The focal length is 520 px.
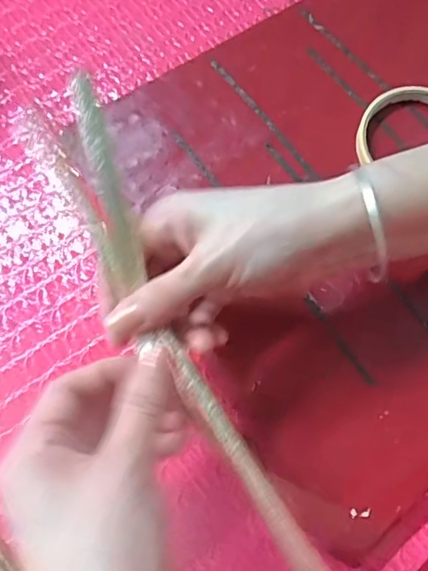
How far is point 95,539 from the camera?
17.7cm

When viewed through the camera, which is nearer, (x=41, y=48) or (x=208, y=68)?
(x=208, y=68)

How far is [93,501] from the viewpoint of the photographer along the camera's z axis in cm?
18.4

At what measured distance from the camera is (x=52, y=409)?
0.708 feet

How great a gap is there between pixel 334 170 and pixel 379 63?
0.300 ft

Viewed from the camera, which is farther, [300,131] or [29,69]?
[29,69]

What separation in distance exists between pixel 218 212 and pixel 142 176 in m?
0.12

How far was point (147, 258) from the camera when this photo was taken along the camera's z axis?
0.806ft

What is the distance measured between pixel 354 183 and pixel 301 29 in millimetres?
198

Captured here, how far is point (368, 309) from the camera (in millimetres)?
306

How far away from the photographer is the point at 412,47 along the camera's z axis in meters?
0.36

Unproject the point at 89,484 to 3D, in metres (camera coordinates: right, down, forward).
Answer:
(-0.041, 0.068, 0.188)

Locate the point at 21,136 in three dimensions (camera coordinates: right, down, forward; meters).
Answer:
(-0.127, -0.101, 0.374)

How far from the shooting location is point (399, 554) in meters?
0.28

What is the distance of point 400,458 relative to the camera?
28.1 cm

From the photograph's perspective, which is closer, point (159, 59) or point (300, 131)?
point (300, 131)

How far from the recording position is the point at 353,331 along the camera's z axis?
303 mm

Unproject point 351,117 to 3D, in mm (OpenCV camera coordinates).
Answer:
(94, -114, 343)

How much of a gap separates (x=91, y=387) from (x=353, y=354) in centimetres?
15.0

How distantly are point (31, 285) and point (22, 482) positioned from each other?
0.17m

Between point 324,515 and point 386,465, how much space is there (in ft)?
0.14
